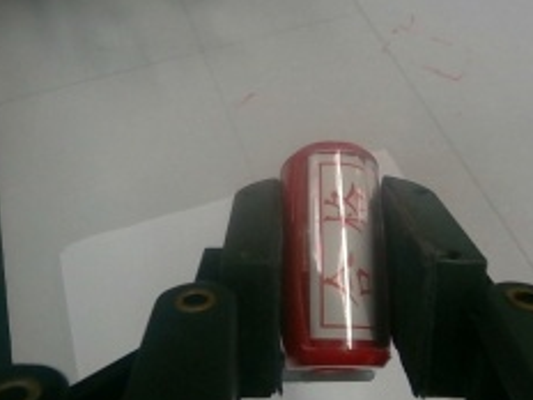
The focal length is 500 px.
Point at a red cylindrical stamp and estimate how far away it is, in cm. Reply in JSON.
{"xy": [336, 322], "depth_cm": 8.7}
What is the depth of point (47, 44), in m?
0.261
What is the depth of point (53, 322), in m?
0.184
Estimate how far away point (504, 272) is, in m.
0.198
